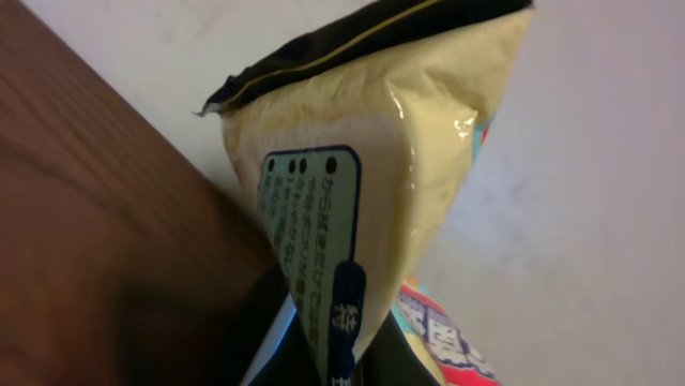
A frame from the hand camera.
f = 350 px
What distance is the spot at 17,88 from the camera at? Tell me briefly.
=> The depth of the spot at 17,88 is 7.4 inches.
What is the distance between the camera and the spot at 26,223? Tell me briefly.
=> In camera coordinates, the spot at 26,223 has a depth of 6.1 inches.
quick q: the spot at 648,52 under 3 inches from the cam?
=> No.
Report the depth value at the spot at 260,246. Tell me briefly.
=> The z-distance from the camera to the spot at 260,246 is 10.2 inches.
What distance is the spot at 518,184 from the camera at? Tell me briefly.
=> Relative to the camera, the spot at 518,184 sits at a depth of 8.1 inches.
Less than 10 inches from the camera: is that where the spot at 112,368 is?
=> Yes.
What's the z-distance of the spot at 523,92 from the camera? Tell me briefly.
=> Relative to the camera, the spot at 523,92 sits at a depth of 7.2 inches.
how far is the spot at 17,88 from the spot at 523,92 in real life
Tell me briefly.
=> The 3D distance between the spot at 523,92 and the spot at 17,88 comes to 10.7 inches.
